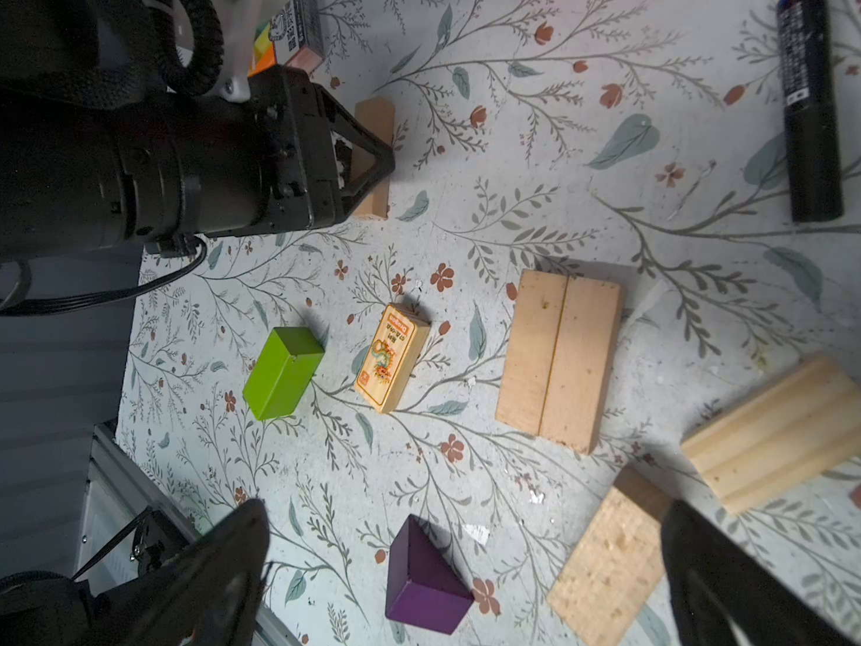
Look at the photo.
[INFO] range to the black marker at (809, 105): 144 millimeters
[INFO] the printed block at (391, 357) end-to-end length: 63 millimeters
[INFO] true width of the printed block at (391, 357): 31 millimeters
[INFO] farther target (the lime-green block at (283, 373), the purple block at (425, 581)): The lime-green block
